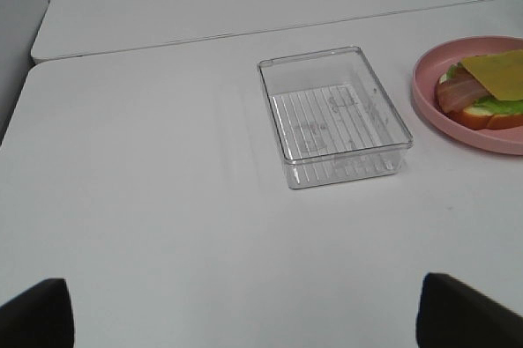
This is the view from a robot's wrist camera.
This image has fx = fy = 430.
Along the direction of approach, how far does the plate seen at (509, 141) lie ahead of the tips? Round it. Approx. 35 centimetres.
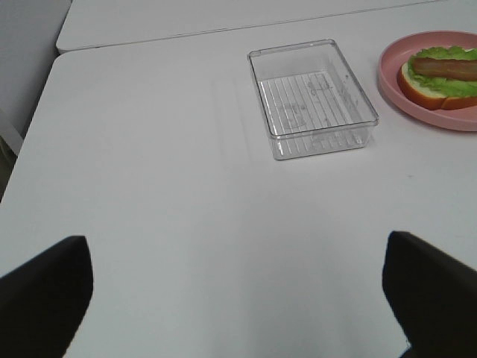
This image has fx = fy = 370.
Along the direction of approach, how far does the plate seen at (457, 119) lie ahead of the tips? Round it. Approx. 35 centimetres.
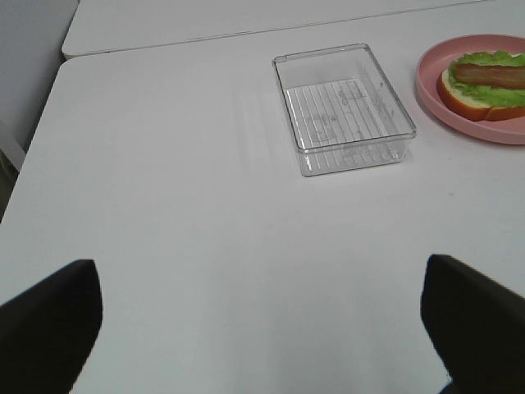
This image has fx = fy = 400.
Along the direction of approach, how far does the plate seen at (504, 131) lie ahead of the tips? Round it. Approx. 35 centimetres.
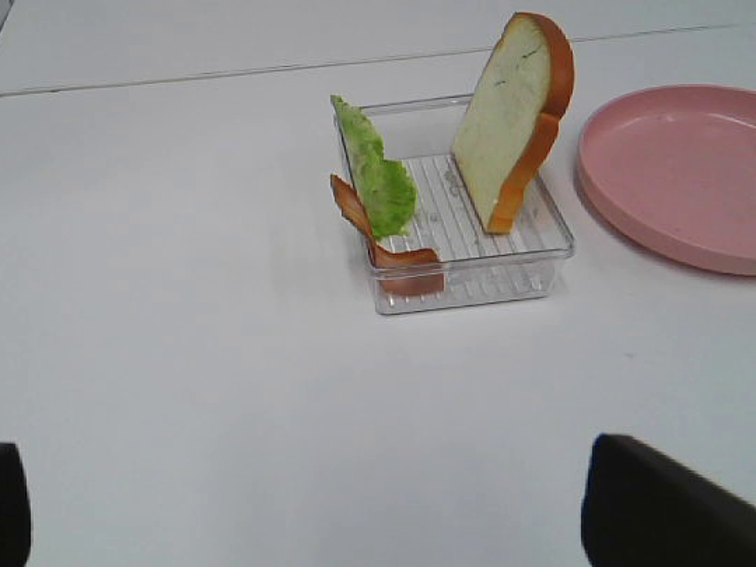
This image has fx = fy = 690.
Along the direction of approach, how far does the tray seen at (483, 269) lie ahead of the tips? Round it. Approx. 33 centimetres.
